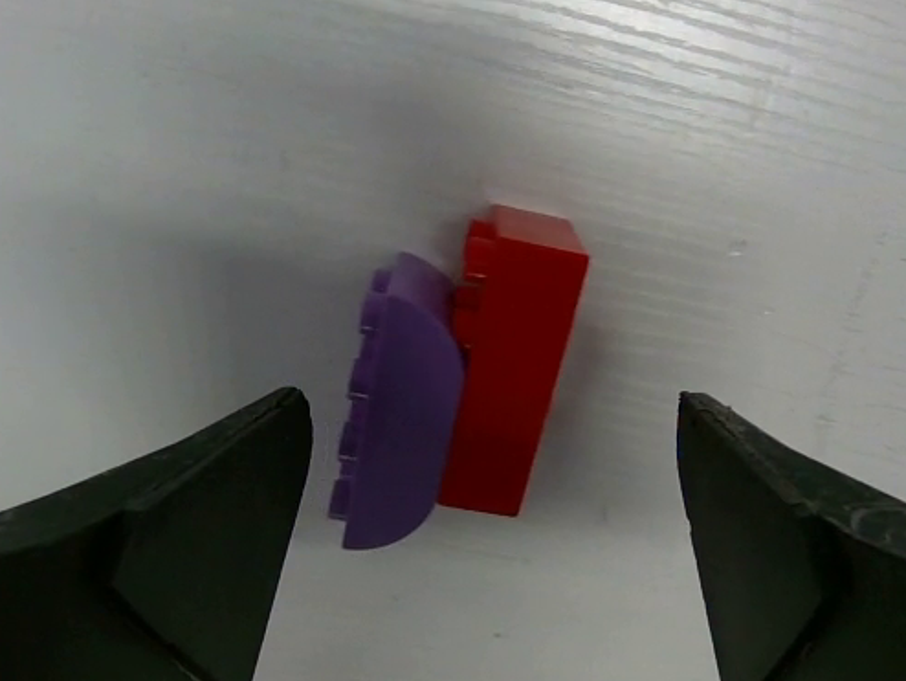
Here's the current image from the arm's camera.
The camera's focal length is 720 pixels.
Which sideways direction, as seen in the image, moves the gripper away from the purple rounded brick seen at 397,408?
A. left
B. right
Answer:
B. right
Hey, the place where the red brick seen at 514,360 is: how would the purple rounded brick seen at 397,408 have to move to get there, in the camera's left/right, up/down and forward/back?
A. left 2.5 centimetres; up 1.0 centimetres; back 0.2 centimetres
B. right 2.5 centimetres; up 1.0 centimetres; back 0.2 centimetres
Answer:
B. right 2.5 centimetres; up 1.0 centimetres; back 0.2 centimetres
